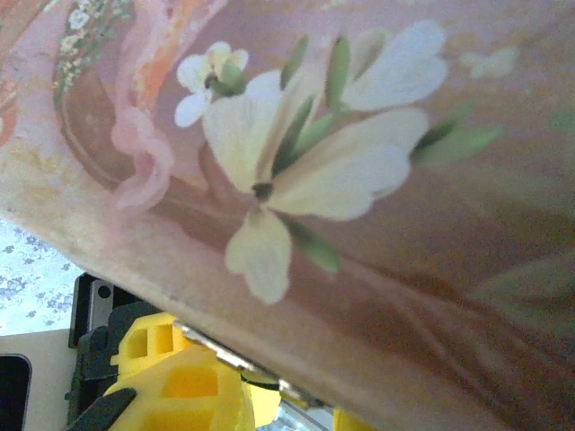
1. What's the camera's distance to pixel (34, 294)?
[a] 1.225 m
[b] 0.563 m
[b] 0.563 m
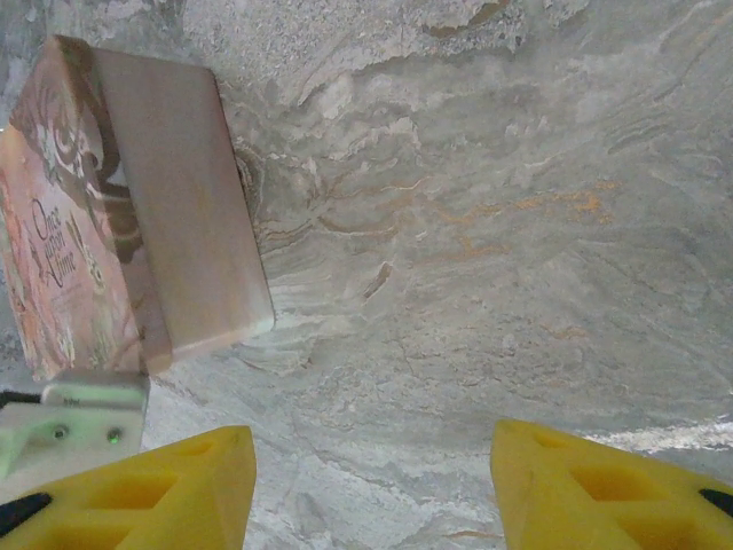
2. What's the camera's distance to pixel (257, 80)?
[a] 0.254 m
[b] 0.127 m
[a] 0.254 m
